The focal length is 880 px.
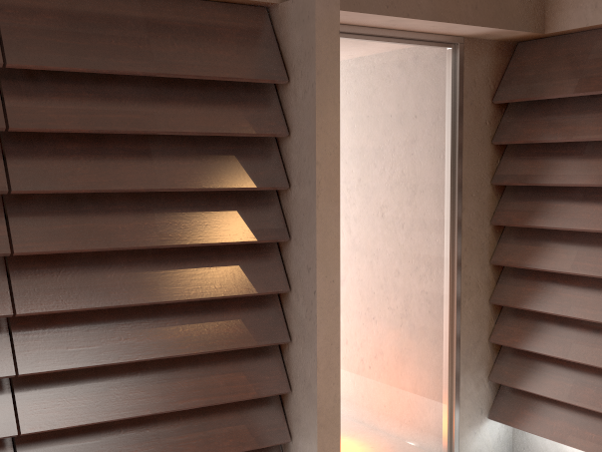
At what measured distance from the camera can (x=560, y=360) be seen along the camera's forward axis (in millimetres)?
3925

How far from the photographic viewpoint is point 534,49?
4075 mm

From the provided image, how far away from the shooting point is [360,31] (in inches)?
147

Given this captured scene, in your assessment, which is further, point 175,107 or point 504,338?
point 504,338

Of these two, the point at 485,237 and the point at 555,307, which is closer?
the point at 555,307

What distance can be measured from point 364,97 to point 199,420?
1544mm

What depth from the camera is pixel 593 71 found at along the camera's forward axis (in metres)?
3.68

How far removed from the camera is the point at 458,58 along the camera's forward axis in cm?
403

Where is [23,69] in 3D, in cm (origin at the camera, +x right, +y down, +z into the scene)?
(-87, -49, 283)

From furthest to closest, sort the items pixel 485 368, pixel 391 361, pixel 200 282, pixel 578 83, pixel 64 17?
pixel 485 368, pixel 391 361, pixel 578 83, pixel 200 282, pixel 64 17

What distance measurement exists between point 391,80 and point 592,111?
87 cm

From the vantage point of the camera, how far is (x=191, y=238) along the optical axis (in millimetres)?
3045

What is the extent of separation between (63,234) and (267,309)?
82 centimetres

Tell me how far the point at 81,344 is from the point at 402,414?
169cm

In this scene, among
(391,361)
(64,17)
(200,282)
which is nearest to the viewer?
(64,17)

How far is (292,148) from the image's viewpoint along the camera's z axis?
321 centimetres

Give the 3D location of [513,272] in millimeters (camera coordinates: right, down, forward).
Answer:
(1011, 222, 4158)

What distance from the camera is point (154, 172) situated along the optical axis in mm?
2990

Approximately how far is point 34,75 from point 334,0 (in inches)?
40.6

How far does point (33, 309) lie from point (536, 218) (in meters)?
2.24

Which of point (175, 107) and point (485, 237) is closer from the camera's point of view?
point (175, 107)

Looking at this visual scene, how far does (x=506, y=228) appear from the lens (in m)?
4.20

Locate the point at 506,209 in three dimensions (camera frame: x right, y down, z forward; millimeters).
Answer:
(967, -79, 4125)
